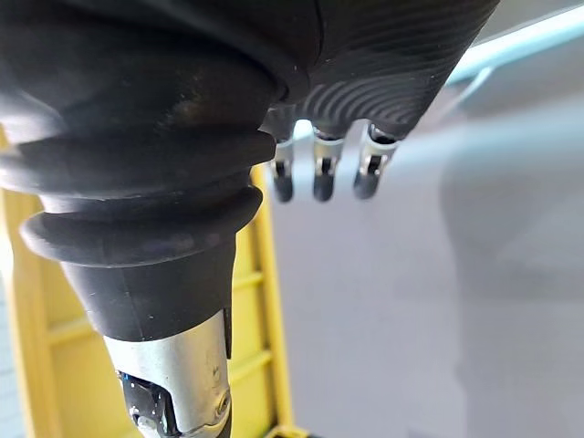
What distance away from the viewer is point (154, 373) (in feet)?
0.263

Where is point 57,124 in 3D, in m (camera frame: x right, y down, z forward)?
(-0.038, -0.018, 0.046)

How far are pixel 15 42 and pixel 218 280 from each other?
6.0cm

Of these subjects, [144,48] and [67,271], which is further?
[67,271]

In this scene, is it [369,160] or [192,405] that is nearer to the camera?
[192,405]

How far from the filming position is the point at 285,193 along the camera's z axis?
0.182 metres

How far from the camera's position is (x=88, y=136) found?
0.154 ft

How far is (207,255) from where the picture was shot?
70mm

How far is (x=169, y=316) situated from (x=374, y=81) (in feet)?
0.275

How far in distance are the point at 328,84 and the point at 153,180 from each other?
0.054 m

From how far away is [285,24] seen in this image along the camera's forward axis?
0.165 ft

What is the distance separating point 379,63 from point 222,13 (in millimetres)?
42

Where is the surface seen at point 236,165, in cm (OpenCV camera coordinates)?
(-1.1, -1.4, 6.2)

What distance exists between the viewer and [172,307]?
7.3 centimetres

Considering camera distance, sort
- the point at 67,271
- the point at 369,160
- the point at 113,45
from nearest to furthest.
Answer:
1. the point at 113,45
2. the point at 67,271
3. the point at 369,160

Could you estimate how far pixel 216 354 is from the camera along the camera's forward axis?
0.286 feet

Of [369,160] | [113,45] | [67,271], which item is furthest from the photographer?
[369,160]

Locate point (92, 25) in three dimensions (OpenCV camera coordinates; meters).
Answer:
(-0.027, -0.029, 0.038)

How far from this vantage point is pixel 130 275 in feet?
0.212

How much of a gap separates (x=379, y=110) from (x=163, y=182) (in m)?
0.074

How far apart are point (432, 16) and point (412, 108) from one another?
34mm

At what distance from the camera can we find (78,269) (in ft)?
0.207
